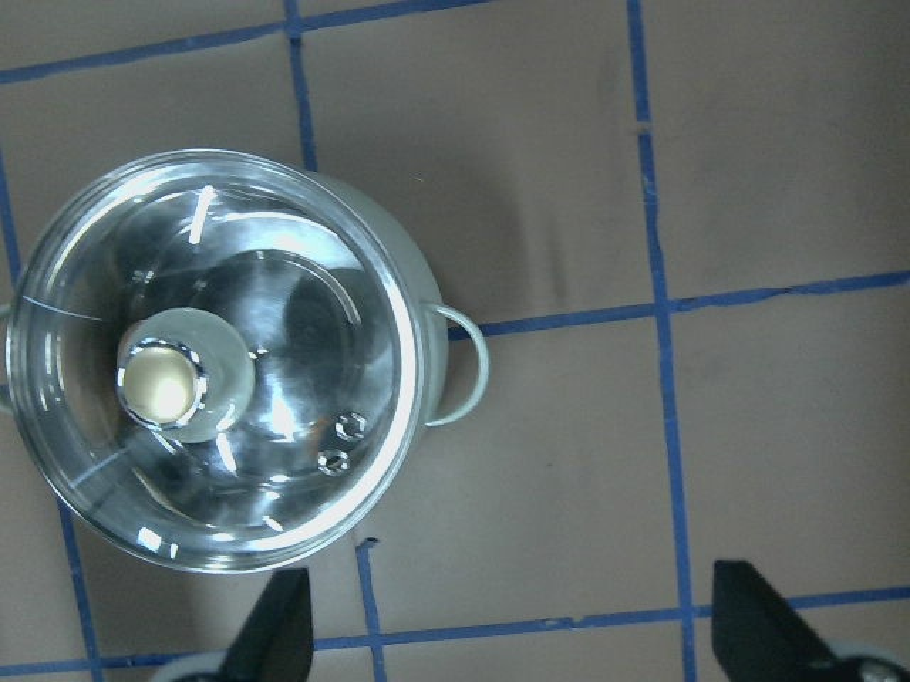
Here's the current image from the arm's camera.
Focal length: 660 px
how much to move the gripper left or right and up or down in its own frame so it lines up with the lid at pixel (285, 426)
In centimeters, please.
13.6cm to the left, then 3.7cm down

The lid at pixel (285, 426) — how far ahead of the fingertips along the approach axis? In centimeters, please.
30.7cm

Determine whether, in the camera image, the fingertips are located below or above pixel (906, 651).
above

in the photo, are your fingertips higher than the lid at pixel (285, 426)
no

